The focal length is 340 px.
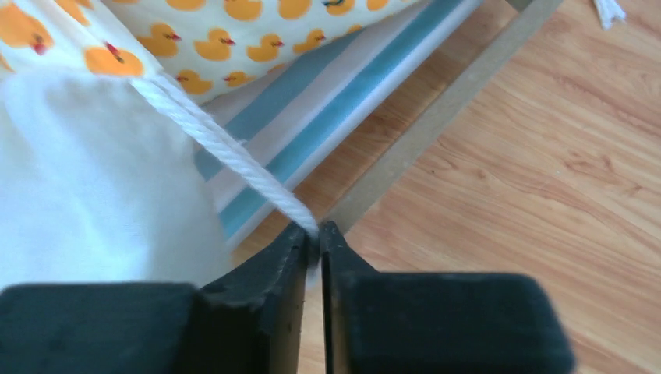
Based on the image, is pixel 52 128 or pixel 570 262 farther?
pixel 570 262

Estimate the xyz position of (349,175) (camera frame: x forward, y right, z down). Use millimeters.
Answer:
(314, 21, -9)

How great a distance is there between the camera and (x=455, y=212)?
0.320m

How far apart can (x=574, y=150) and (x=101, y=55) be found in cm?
40.4

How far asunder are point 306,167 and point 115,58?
0.415ft

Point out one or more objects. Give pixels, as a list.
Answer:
- white tie (223, 143)

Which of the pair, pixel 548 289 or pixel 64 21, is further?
pixel 548 289

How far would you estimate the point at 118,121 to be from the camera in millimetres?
114

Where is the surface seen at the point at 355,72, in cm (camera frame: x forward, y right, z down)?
(22.4, 1.9, -7.5)

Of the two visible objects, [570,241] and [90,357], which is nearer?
[90,357]

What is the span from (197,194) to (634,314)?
1.372 ft

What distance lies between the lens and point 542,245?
1.064 feet

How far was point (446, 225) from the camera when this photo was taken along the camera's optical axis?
1.040ft

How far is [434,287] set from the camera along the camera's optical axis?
0.112 feet

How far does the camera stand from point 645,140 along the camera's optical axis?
353 millimetres

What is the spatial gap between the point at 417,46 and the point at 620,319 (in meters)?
0.331

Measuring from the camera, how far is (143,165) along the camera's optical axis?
120 millimetres

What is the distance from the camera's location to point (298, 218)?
128 millimetres
